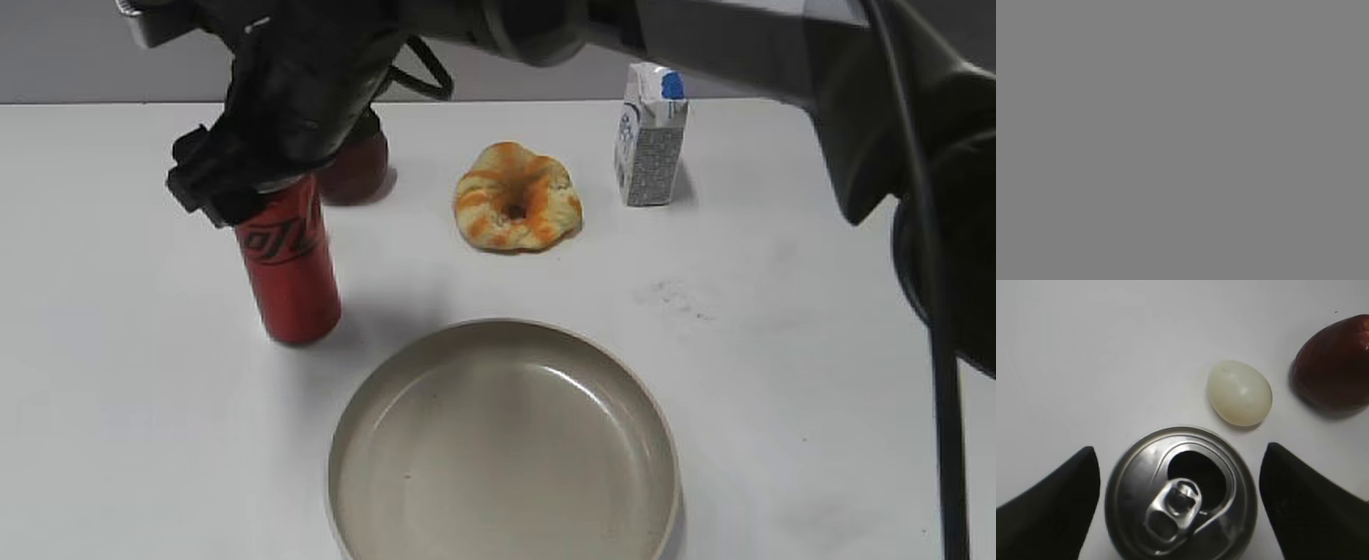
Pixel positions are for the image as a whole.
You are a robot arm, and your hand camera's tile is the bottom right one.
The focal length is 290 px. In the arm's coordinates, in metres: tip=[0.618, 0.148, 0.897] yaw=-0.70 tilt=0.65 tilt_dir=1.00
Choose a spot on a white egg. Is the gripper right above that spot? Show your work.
White egg: at (1239, 392)
Going straight down, the gripper lands at: (1190, 470)
Offset right in the picture ≈ 0.034 m
Offset up in the picture ≈ 0.050 m
Picture right, in the arm's axes = (cos(yaw), sin(yaw)) = (cos(-0.70), sin(-0.70)) = (0.765, -0.644)
Picture up, in the arm's axes = (-sin(yaw), cos(yaw)) = (0.644, 0.765)
Move = offset right × picture right + offset up × picture up = 0.034 × (0.765, -0.644) + 0.050 × (0.644, 0.765) = (0.058, 0.016) m
New position = tip + move = (0.618, 0.148) + (0.058, 0.016) = (0.676, 0.164) m
Length of the move = √(0.058² + 0.016²) = 0.060 m
Lined up (within 0.02 m)? 0.060 ≥ 0.02, so no
